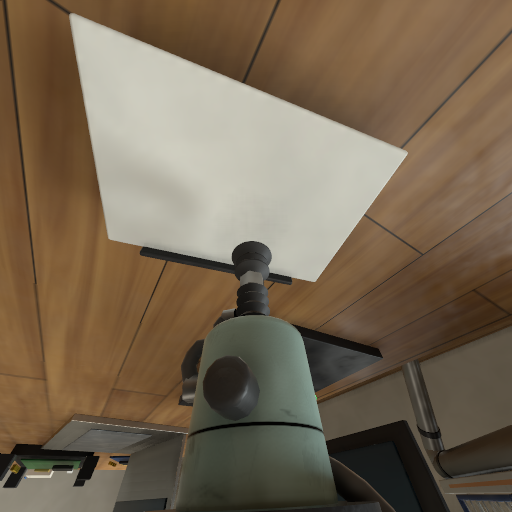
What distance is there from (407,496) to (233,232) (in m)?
0.430

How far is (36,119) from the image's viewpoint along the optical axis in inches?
5.72

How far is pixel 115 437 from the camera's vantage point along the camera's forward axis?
28.50 inches

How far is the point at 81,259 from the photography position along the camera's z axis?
229 mm

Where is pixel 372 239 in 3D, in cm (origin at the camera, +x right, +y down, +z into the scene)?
(13.0, -1.8, 22.4)

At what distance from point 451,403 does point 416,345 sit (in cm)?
269.3

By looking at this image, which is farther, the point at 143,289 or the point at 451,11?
the point at 143,289

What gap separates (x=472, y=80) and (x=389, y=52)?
0.066 m

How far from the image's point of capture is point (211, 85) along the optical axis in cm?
9.9

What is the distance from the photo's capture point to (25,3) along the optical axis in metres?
0.112

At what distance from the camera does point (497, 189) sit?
19.1 centimetres

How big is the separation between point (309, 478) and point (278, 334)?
3.2 cm

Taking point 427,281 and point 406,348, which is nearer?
point 427,281

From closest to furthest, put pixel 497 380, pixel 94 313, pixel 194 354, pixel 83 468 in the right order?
pixel 194 354
pixel 94 313
pixel 83 468
pixel 497 380

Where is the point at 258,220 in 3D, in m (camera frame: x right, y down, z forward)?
(0.002, -0.026, 0.148)

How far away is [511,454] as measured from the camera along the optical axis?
33.5cm

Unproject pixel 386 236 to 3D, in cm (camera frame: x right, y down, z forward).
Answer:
(14.5, -2.2, 22.2)

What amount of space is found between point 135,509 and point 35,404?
0.587 metres

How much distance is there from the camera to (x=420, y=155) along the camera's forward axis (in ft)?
0.557

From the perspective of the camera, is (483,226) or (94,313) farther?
(94,313)

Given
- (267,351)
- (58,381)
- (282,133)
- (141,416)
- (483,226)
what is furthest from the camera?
(141,416)

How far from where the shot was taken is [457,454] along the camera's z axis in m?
0.471

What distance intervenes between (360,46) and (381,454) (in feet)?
1.646
